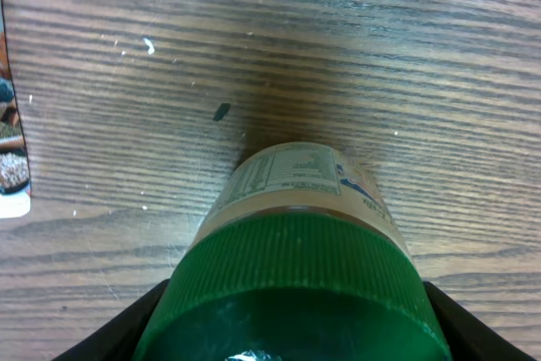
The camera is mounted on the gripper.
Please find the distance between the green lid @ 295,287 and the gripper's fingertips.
3.9 centimetres.
